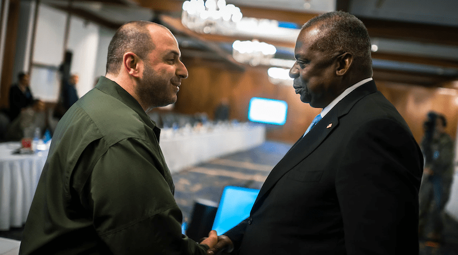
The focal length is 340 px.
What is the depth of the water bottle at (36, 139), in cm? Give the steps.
Edge pixels: (39, 128), (34, 151)
Real span: about 29.4 cm
Span in the image = sqrt((39 - 34)^2 + (151 - 128)^2) = 24 px
Distance = focal length * real span / span in the image = 340 * 29.4 / 24 = 416.5 cm
